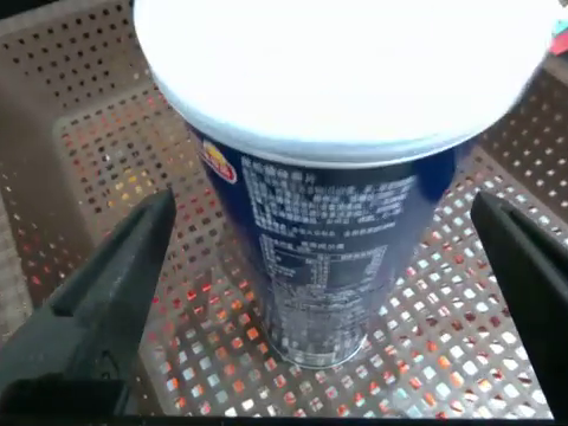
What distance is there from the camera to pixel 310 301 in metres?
0.114

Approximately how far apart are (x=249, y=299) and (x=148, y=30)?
21.3 centimetres

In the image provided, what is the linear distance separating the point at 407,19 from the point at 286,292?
78 mm

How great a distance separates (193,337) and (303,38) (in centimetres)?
22.5

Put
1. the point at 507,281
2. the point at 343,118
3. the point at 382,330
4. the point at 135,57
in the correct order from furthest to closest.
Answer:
the point at 135,57 > the point at 382,330 > the point at 507,281 > the point at 343,118

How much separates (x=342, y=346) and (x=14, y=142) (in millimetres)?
258

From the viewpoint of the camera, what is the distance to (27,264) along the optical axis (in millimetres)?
202

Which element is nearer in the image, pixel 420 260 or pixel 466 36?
pixel 466 36

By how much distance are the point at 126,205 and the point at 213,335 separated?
125 mm

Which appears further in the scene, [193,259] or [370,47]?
[193,259]

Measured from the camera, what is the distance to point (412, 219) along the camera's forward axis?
8.0 cm

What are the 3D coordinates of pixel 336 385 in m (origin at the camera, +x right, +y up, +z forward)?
(0.032, -0.103, 0.231)

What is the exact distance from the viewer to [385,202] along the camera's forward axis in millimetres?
68

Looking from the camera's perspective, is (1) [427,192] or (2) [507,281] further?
(2) [507,281]

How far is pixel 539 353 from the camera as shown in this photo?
8.6 cm

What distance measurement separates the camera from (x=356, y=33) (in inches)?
2.48

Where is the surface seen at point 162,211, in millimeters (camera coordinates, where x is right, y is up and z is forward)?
(-34, 0, 110)

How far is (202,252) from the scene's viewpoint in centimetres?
28.0

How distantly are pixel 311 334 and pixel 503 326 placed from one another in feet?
0.521

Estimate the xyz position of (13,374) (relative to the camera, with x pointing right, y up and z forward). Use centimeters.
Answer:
(-4.3, -2.6, 6.3)

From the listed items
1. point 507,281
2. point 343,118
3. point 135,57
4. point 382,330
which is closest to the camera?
point 343,118

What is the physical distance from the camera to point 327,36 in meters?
0.063

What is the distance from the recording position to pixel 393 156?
57mm
